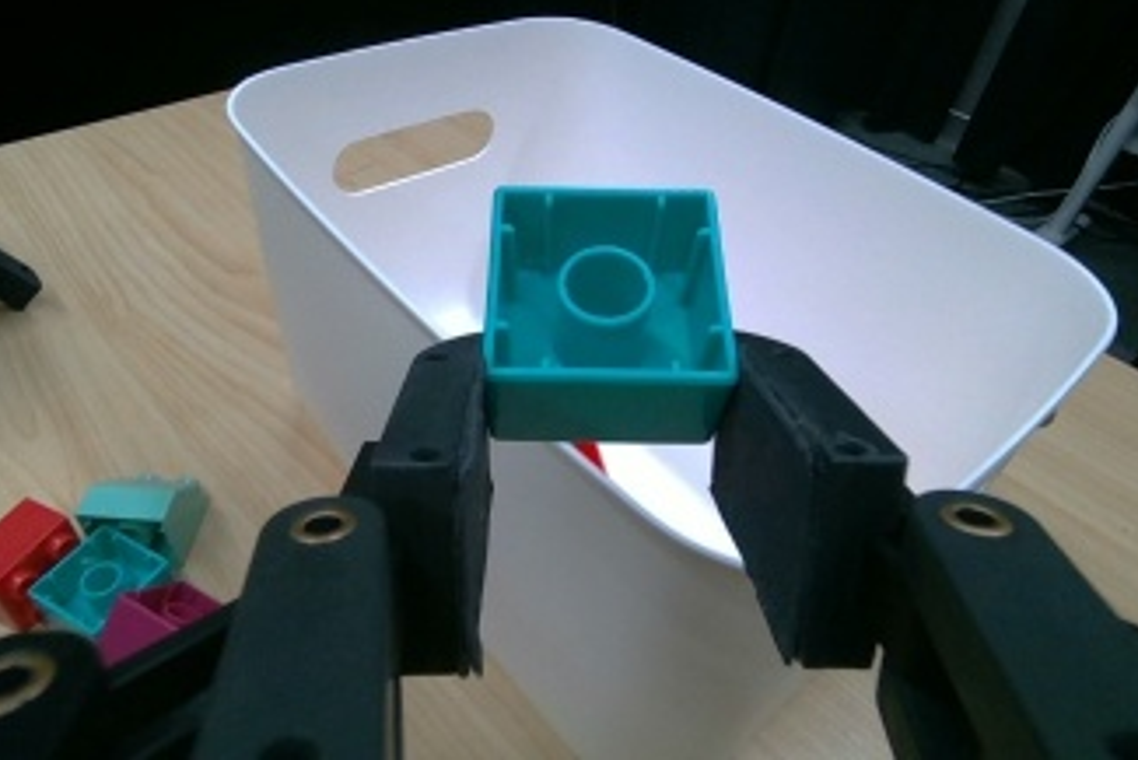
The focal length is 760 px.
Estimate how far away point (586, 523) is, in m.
0.165
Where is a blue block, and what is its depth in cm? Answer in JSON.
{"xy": [113, 565], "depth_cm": 26.3}
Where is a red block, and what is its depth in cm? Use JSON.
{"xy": [29, 541], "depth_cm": 25.6}
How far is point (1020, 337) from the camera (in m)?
0.245
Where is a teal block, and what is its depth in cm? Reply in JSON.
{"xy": [152, 506], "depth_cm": 27.1}
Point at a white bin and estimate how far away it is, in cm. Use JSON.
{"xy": [936, 306], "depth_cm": 26.8}
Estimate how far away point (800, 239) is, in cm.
30.2
